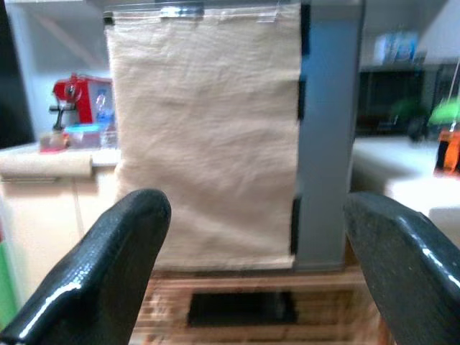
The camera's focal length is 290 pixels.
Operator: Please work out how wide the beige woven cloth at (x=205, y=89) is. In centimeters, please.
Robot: 31.3 centimeters
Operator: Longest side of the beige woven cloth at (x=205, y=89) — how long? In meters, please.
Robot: Around 0.463 meters, longest side.
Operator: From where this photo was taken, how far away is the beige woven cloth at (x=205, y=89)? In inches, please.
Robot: The beige woven cloth at (x=205, y=89) sits about 19.6 inches away.
